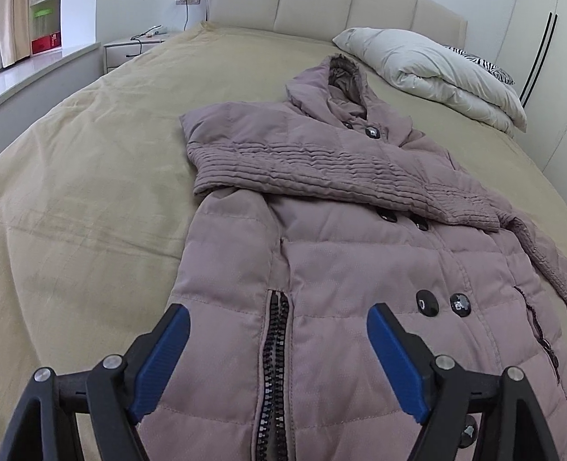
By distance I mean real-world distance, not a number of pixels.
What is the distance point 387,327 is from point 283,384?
8.1cm

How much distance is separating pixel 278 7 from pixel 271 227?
5.497ft

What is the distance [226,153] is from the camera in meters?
0.258

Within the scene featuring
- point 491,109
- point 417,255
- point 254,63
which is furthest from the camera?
point 491,109

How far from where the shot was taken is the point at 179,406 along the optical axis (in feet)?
0.410

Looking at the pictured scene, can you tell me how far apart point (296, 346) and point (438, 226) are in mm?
222

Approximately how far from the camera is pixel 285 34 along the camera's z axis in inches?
53.84

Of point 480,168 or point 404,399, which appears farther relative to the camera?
point 480,168

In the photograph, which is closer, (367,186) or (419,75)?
(367,186)

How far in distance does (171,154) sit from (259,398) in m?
0.279

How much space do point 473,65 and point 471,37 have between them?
1042mm

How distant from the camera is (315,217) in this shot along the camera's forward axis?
238 mm

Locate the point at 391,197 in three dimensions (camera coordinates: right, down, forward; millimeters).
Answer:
(110, -33, 261)

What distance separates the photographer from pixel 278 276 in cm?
20.1

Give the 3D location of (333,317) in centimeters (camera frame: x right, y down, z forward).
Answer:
(3.4, 5.9, 17.7)

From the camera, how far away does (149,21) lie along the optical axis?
1.313m

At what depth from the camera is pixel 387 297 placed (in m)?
0.196

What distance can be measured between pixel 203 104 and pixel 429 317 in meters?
0.466

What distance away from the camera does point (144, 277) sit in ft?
0.622

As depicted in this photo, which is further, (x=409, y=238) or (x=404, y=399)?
(x=409, y=238)

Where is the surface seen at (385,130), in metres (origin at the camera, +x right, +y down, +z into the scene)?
(0.172, -0.167, 0.414)

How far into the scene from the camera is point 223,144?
28.9 centimetres

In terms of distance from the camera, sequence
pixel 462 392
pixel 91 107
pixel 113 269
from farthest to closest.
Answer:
pixel 91 107, pixel 113 269, pixel 462 392
